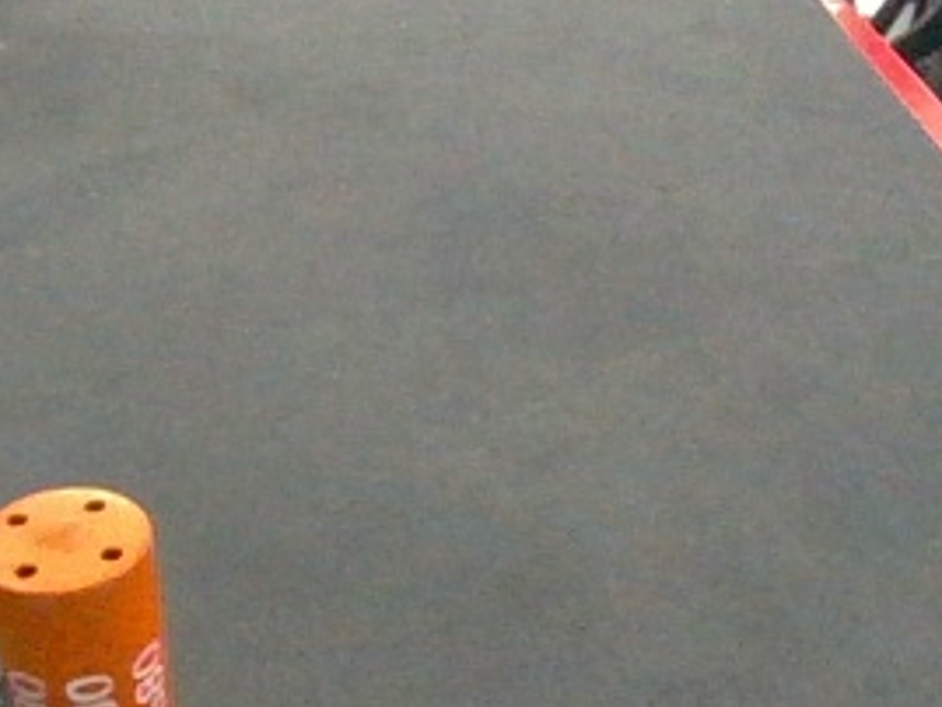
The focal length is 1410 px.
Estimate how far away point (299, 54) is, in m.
1.025
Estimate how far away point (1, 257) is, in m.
0.711
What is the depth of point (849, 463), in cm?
55.4
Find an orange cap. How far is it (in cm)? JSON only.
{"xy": [78, 645], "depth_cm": 34.8}
